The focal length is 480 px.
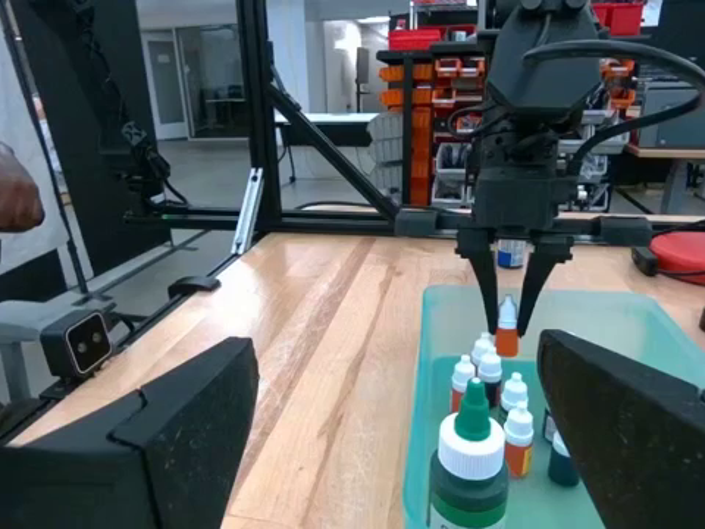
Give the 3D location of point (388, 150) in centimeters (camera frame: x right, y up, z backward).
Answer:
(18.4, 58.3, -244.8)

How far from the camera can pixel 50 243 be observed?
229.2cm

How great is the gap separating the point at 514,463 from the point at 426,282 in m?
0.309

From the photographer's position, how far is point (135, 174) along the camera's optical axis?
2.414ft

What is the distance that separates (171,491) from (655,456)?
0.071m

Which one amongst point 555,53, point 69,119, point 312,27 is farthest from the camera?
point 312,27

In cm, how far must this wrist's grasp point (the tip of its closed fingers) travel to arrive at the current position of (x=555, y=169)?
23.9

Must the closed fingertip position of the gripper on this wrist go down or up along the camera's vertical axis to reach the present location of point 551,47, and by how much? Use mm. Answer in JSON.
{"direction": "up", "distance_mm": 139}

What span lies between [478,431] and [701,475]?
14.9 cm

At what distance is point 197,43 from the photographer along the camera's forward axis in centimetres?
430.0

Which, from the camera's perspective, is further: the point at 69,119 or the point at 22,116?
the point at 69,119

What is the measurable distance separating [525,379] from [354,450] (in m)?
0.160

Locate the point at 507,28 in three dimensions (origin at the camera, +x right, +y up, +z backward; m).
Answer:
(0.092, 0.140, -0.282)

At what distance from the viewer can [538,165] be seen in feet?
1.003

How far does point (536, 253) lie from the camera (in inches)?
13.68

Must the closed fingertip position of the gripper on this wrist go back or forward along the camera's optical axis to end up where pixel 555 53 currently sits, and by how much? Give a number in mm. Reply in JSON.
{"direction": "forward", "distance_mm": 153}

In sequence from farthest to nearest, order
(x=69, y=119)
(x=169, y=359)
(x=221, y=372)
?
(x=69, y=119)
(x=169, y=359)
(x=221, y=372)

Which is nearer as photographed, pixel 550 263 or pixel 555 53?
pixel 555 53

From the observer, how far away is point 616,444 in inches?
3.15

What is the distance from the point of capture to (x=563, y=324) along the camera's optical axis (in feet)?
1.331

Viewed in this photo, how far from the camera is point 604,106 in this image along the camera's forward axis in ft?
6.263

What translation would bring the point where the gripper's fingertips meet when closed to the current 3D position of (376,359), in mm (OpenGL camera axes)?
(11, -66, -320)

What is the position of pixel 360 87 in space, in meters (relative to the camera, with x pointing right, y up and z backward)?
(0.074, 1.609, -4.340)

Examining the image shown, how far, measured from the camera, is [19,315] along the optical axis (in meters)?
0.448

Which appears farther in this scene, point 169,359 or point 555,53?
point 169,359

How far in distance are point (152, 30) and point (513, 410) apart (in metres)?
4.954

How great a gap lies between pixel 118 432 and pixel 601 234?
0.343 meters
